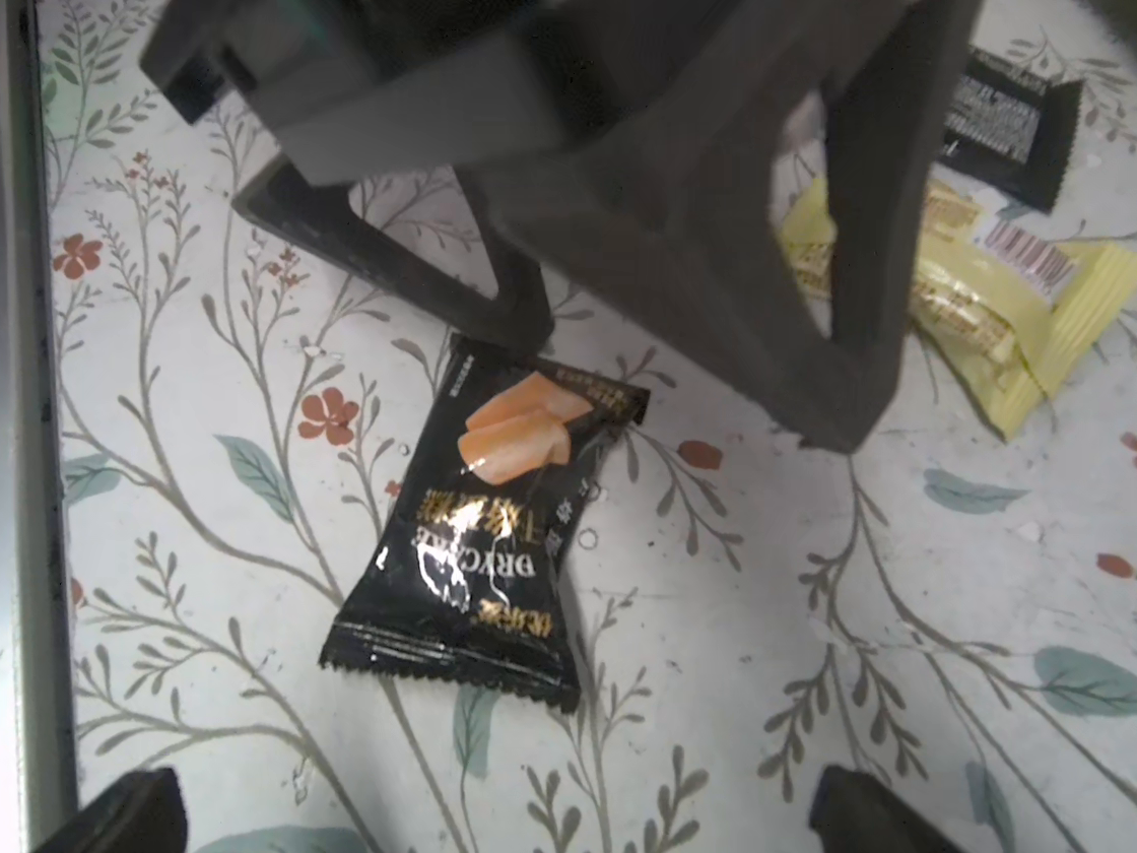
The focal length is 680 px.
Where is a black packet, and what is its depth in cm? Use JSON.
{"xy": [454, 601], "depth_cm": 14.6}
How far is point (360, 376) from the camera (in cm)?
18.5
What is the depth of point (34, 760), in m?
0.139
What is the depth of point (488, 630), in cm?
14.3
